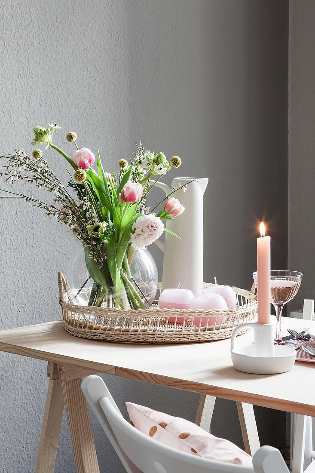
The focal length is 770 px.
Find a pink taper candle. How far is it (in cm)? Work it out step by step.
Location: (263, 277)
Edge pixels: (261, 222), (263, 323)
Size in pixels = sqrt((263 - 261)^2 + (323 - 222)^2) = 101 px
Physical size: about 17.8 cm
Depth = focal length * physical size / size in pixels = 770 * 17.8 / 101 = 135.7 cm
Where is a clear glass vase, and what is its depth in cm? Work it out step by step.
Location: (114, 279)
Edge pixels: (66, 282), (157, 277)
Size in pixels = sqrt((157 - 66)^2 + (282 - 277)^2) = 91 px
Physical size: about 19.8 cm
Depth = focal length * physical size / size in pixels = 770 * 19.8 / 91 = 167.5 cm
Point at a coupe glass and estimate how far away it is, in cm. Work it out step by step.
Location: (282, 293)
Edge pixels: (276, 344), (283, 271)
Size in pixels = sqrt((283 - 276)^2 + (344 - 271)^2) = 73 px
Physical size: about 14.4 cm
Depth = focal length * physical size / size in pixels = 770 * 14.4 / 73 = 151.9 cm
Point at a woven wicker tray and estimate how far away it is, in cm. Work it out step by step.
Location: (154, 320)
Edge pixels: (64, 320), (255, 316)
Size in pixels = sqrt((255 - 64)^2 + (320 - 316)^2) = 191 px
Physical size: about 39.6 cm
Depth = focal length * physical size / size in pixels = 770 * 39.6 / 191 = 159.6 cm
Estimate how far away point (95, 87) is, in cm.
224.3
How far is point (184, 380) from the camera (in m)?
1.32
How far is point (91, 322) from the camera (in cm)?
161.2
